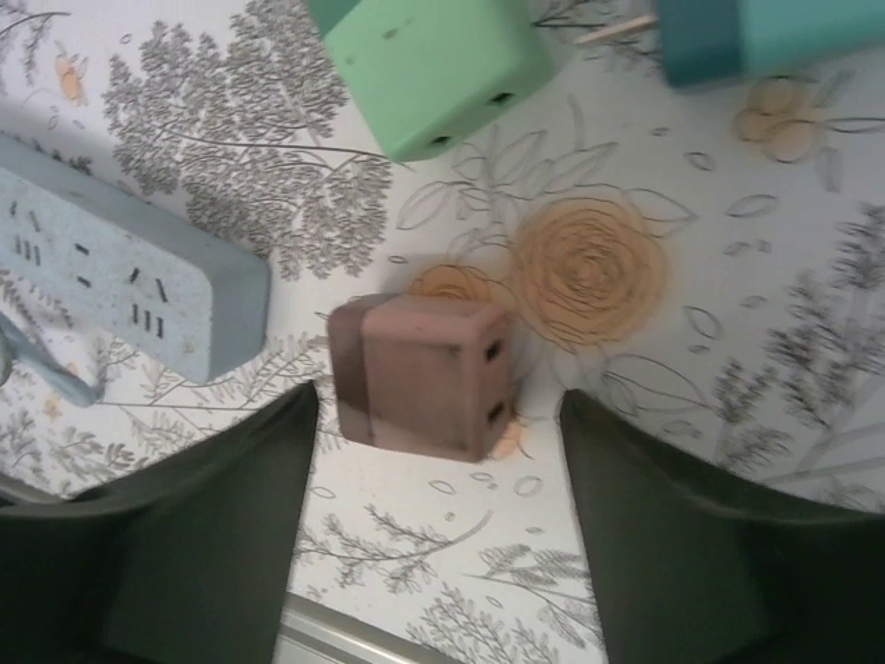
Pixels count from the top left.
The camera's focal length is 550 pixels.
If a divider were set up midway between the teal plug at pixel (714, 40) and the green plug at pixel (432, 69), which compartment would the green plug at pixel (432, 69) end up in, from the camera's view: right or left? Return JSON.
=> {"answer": "left"}
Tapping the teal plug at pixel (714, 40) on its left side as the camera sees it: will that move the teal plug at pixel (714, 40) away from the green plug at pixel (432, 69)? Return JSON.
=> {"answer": "yes"}
